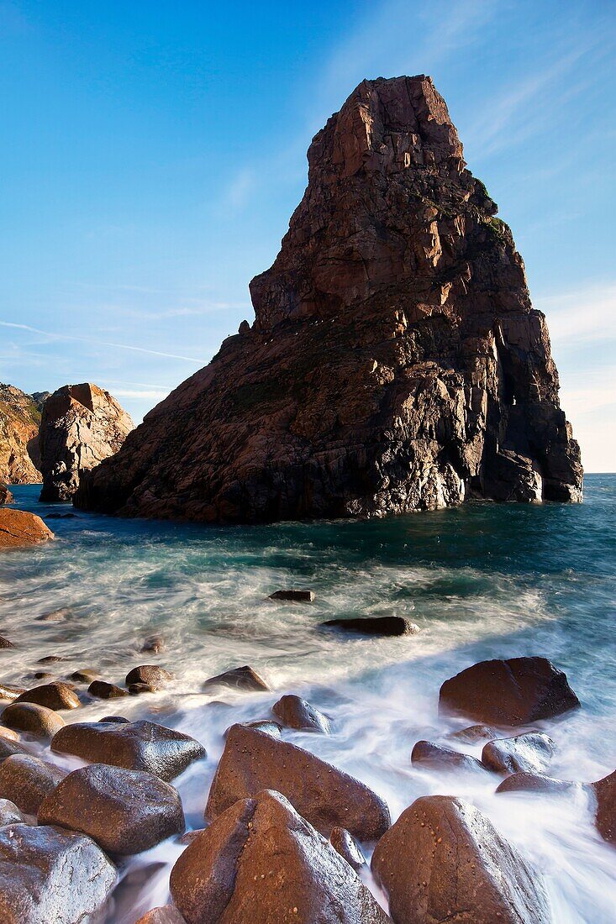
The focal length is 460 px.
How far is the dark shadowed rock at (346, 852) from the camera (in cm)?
359.3
